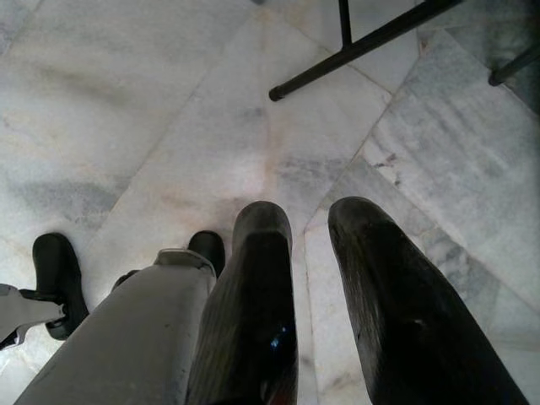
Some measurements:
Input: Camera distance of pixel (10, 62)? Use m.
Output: 0.622 m
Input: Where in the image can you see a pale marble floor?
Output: (127, 110)
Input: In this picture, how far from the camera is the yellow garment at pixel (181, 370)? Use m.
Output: Not in frame
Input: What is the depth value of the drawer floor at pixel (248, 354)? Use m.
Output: Drawer floor not found
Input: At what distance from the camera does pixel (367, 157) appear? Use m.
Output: 0.681 m
